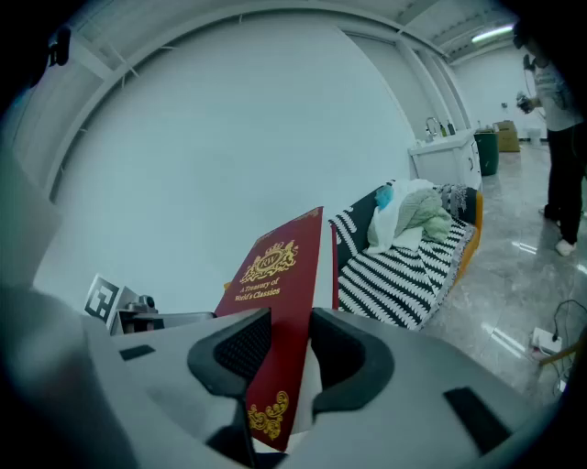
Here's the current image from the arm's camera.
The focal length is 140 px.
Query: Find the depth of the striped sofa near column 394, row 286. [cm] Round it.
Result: Close to 51 cm.
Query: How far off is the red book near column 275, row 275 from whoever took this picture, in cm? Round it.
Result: Approximately 14 cm.
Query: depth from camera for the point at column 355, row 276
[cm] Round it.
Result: The depth is 70 cm.
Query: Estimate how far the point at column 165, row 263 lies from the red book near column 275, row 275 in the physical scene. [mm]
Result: Best guess: 1024 mm.
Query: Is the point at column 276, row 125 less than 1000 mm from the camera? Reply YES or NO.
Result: YES.
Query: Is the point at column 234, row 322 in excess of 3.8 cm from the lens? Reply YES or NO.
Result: YES.
